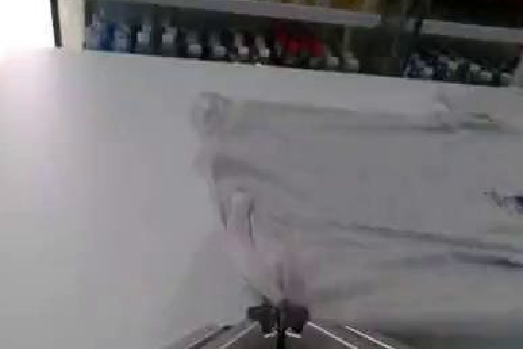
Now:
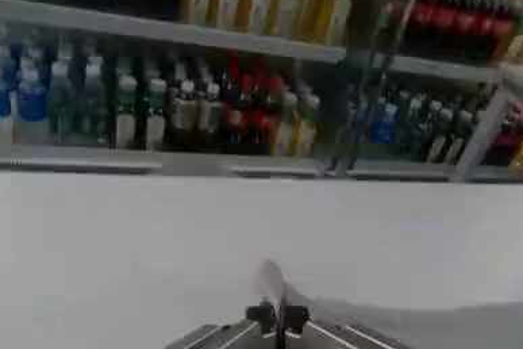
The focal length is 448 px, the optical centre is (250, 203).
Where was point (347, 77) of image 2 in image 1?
[383, 40]
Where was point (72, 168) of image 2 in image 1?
hidden
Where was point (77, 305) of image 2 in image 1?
[140, 99]
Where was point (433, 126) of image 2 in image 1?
hidden
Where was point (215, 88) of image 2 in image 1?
[266, 52]
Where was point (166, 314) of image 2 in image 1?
[185, 107]
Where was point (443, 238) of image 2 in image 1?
[381, 100]
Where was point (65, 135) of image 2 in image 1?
hidden
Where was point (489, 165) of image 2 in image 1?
out of view
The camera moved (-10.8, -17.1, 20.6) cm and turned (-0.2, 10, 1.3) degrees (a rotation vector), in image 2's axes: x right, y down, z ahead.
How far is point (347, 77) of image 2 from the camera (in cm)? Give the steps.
In image 1: (383, 40)
Lens distortion: small
Without the rotation = (383, 40) rotated by (0.2, -10, -1.3) degrees = (298, 42)
Parallax in x = 298 − 347 = -49 px
Pixels from centre = 298 − 250 = 48 px
Depth = (focal length × move right − pixels from centre × move ahead) ÷ parallax = (448 × (-10.8) − 48 × 20.6) ÷ (-49) = (-4838.4 − 988.8) ÷ (-49) = -5827.2 ÷ (-49) = 118.9 cm
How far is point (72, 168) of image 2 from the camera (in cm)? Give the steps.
In image 1: hidden, so can't triangulate
Estimated depth ≈ 106.8 cm
